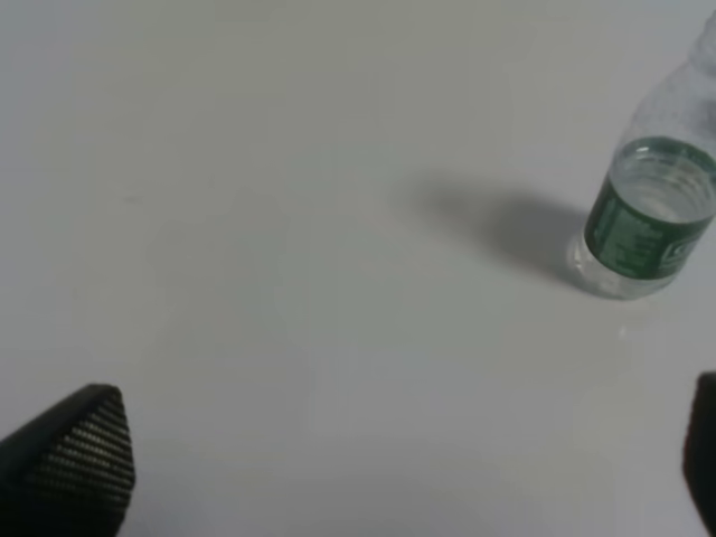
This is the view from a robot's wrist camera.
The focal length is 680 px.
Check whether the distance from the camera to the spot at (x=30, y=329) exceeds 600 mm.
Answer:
nope
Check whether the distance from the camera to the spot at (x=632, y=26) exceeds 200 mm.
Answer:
yep
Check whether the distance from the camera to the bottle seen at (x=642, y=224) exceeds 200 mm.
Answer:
yep
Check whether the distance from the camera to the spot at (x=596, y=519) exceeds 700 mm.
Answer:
nope
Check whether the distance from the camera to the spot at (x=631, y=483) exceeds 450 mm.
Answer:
nope
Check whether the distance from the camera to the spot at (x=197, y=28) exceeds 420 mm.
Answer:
yep
